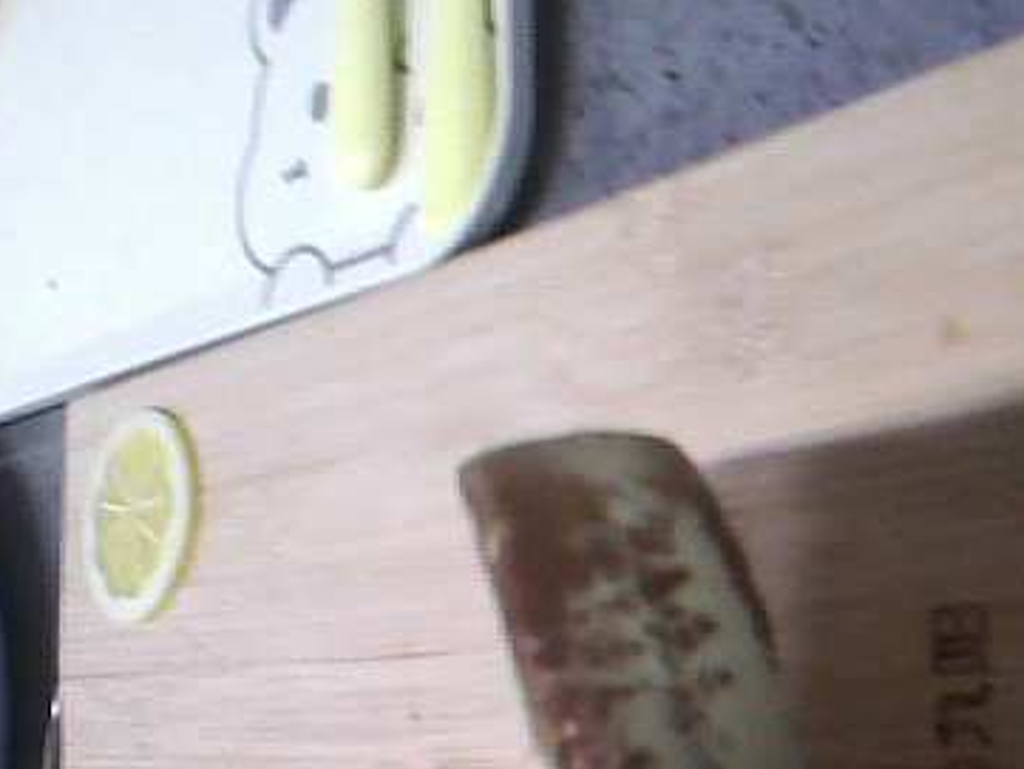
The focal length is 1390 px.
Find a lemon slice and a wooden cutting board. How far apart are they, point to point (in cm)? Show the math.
Lemon slice: pixel (137, 509), depth ≈ 38.2 cm
Wooden cutting board: pixel (869, 310), depth ≈ 22.9 cm
Gap across the image ≈ 17.7 cm
Depth gap = 38.2 - 22.9 = 15.3 cm
Straight-line distance = √(gap across the image² + depth gap²) = √(17.7² + 15.3²) = 23.4 cm
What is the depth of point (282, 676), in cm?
33.5
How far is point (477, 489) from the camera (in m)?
0.110
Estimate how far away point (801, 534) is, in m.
0.235
